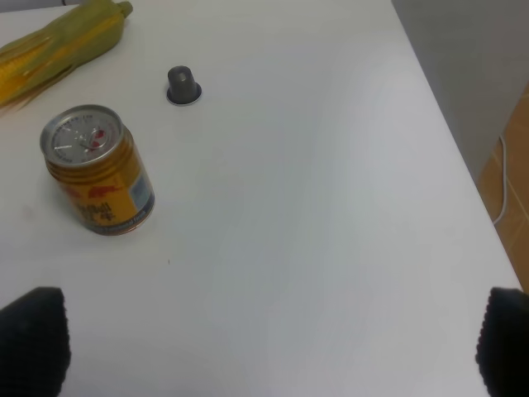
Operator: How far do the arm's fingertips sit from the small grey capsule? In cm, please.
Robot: 42.2 centimeters
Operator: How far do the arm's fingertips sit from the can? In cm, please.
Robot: 27.7 centimeters
